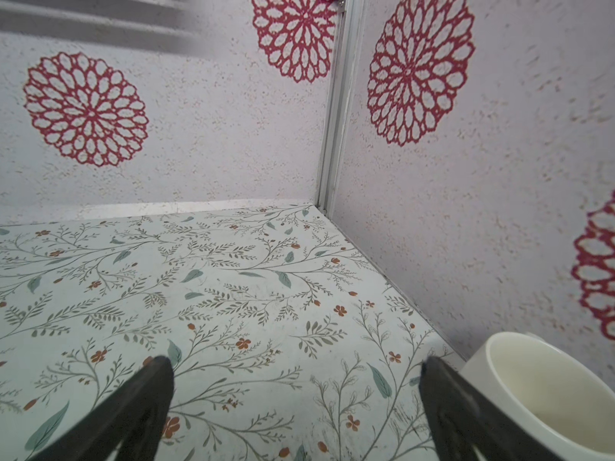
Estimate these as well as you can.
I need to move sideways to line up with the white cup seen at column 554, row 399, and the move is 187 millimeters right.
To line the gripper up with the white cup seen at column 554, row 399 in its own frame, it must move 102 millimeters down.
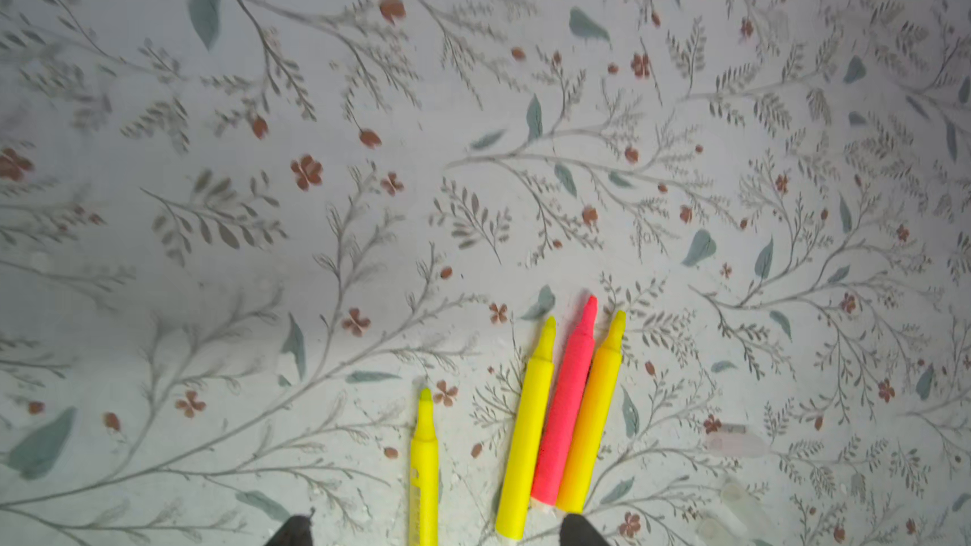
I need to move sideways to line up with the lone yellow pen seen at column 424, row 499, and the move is 6 millimeters left.
